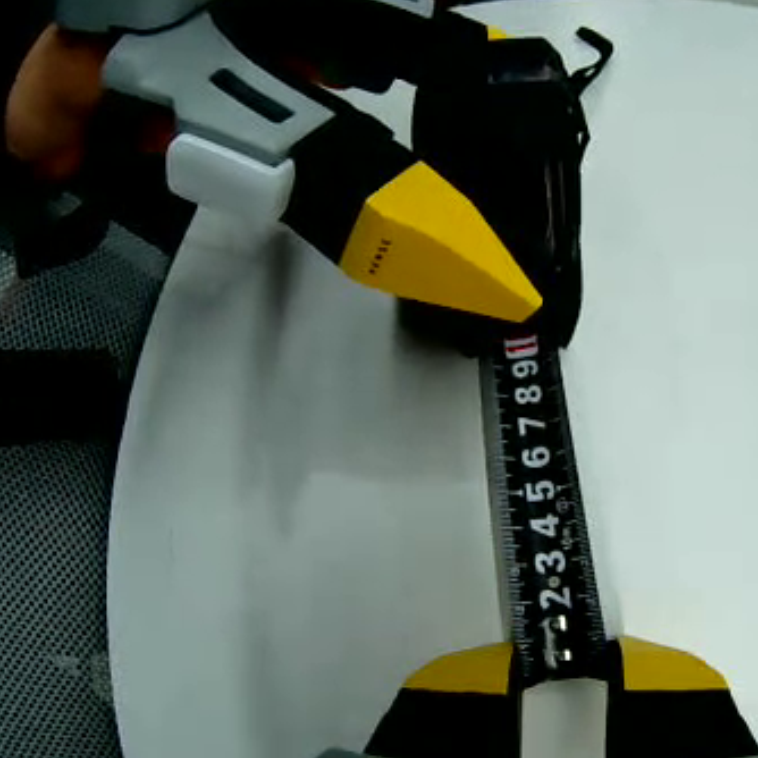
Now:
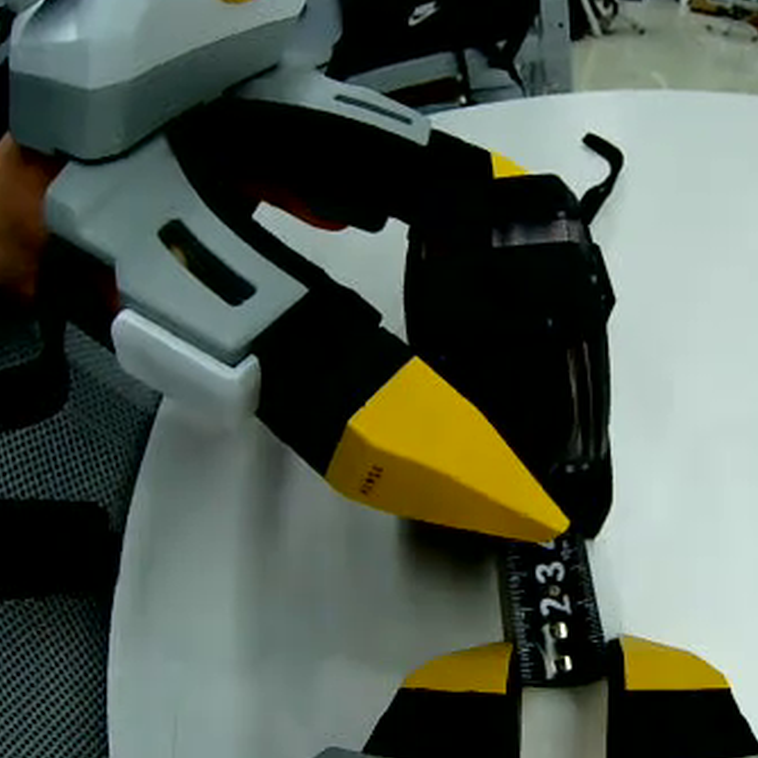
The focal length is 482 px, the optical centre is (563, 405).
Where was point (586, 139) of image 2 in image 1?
[579, 32]
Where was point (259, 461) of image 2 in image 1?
[264, 308]
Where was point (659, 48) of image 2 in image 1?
out of view
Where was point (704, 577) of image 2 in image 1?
[670, 394]
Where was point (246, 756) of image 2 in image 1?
[236, 583]
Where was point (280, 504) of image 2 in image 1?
[283, 342]
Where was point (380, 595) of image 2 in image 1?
[372, 411]
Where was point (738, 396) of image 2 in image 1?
[708, 246]
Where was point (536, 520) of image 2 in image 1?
[514, 293]
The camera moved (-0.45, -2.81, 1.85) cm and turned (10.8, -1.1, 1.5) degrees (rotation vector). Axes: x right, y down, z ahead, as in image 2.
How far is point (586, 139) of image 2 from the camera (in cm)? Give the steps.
Match in image 1: (579, 32)
Lens distortion: too large to triangulate
Depth ≈ 29.6 cm
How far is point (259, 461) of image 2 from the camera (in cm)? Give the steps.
Match in image 1: (264, 308)
Lens distortion: too large to triangulate
Depth ≈ 17.1 cm
